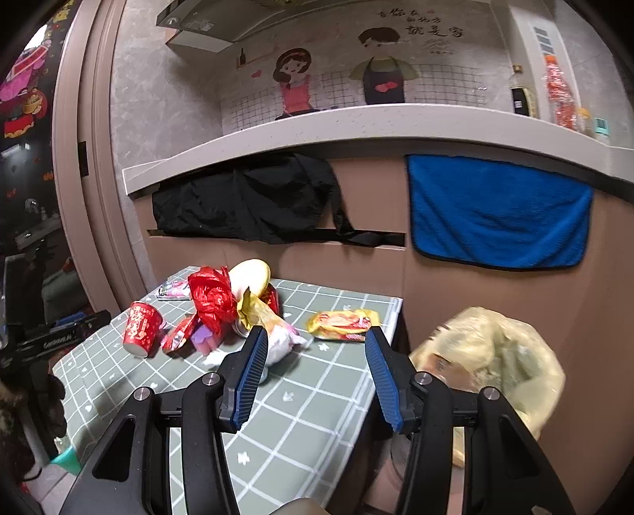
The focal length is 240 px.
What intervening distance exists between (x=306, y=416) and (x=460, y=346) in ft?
0.761

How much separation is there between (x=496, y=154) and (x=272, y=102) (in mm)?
998

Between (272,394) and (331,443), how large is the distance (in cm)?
10.1

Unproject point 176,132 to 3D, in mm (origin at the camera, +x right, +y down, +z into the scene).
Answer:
(-623, -614, 842)

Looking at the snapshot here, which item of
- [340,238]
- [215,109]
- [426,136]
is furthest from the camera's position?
[215,109]

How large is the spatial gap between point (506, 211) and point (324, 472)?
420 millimetres

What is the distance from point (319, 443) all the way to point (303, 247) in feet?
1.192

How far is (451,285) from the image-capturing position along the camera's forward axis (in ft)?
1.259

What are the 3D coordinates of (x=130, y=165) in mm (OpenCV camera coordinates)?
(-719, -400, 683)

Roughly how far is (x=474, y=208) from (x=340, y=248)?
251mm

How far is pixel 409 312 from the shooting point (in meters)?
0.443

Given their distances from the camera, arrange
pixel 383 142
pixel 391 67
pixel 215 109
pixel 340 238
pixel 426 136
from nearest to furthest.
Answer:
1. pixel 426 136
2. pixel 383 142
3. pixel 340 238
4. pixel 391 67
5. pixel 215 109

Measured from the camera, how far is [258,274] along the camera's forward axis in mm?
412

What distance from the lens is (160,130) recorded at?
76.1 centimetres

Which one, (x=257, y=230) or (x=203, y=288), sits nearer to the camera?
(x=203, y=288)

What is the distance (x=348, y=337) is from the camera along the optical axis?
339 mm

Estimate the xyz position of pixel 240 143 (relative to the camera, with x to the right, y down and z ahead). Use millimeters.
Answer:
(-147, -245, 419)

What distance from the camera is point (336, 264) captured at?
18.59 inches

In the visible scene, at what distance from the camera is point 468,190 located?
0.993 feet

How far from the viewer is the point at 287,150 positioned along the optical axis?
0.405 metres

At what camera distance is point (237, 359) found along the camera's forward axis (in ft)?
0.294

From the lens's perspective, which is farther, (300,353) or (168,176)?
(168,176)

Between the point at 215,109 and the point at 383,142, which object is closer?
the point at 383,142
